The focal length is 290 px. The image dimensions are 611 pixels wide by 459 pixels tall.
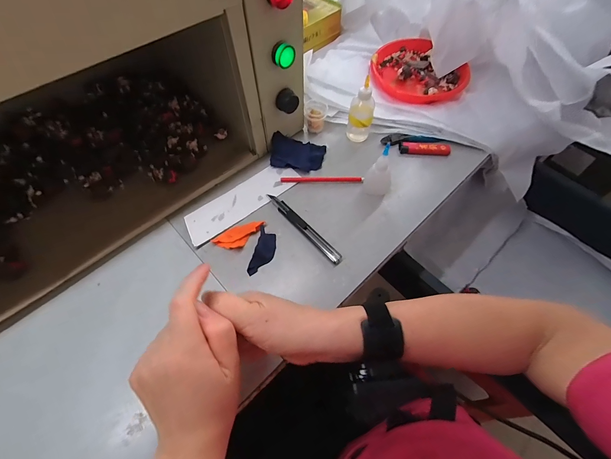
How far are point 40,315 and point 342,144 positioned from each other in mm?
477

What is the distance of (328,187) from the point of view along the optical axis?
17.38 inches

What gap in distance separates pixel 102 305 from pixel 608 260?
950 mm

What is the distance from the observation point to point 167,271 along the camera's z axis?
1.231ft

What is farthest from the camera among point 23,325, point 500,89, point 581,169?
point 581,169

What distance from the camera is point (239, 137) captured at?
0.472 metres

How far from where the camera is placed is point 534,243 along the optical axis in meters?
0.652

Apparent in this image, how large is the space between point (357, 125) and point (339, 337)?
0.342 m

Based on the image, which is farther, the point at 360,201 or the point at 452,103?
the point at 452,103

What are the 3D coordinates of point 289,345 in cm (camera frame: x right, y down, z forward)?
(-1.4, 9.8, 24.4)

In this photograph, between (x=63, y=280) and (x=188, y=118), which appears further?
(x=188, y=118)

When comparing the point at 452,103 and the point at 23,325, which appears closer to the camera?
the point at 23,325

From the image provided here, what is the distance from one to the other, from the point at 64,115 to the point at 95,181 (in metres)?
0.154

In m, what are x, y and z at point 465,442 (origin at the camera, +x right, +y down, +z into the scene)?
(0.177, 0.236, 0.320)

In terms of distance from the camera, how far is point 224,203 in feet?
1.398

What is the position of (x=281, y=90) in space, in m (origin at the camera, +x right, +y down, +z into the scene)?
(-0.035, -0.198, 0.411)

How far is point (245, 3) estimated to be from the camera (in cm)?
30.1

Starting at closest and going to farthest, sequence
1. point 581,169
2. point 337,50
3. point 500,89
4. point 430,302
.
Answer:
point 430,302 < point 500,89 < point 337,50 < point 581,169

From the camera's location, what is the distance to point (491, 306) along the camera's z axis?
26.7 cm

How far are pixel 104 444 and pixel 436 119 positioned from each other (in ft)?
2.032

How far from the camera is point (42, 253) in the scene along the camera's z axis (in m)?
0.373

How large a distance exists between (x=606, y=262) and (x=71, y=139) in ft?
3.467

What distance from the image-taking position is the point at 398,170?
46.1 centimetres
